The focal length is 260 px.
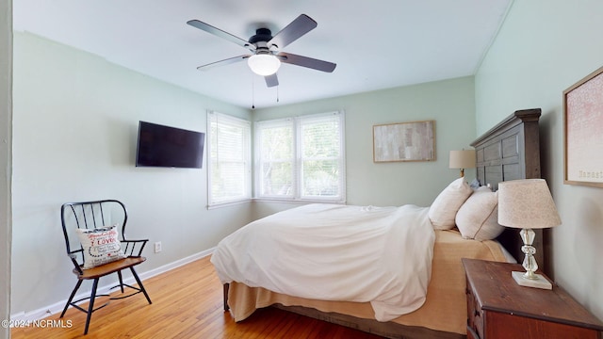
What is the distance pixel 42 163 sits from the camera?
2320 millimetres

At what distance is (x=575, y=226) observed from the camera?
4.02 ft

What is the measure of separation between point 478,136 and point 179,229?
4.10 meters

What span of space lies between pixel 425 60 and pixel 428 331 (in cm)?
265

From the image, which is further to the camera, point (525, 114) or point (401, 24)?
point (401, 24)

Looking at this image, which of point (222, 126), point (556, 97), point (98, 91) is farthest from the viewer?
point (222, 126)

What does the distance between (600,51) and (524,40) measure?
88 centimetres

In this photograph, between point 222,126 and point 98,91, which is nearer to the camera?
point 98,91

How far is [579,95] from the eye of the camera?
3.71 feet

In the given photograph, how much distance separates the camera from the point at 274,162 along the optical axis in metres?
4.69

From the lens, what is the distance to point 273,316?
2.23 m

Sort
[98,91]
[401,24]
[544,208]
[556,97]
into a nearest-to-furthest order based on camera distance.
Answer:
[544,208]
[556,97]
[401,24]
[98,91]

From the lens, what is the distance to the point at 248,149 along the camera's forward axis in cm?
478

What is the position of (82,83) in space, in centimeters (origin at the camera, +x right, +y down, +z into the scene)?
(-222, -87, 259)

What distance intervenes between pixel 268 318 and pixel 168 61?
9.23 ft

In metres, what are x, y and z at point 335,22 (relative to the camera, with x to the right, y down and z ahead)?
(0.29, -1.23, 2.13)

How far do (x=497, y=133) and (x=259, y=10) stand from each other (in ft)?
6.87

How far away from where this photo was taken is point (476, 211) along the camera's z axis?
171cm

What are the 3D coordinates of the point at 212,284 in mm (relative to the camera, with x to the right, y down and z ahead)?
(-1004, 1302, 2883)

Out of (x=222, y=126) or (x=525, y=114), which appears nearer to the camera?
(x=525, y=114)

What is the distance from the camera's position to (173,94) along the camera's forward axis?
3.48 m

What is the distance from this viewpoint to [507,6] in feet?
6.36

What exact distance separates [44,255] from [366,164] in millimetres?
3812
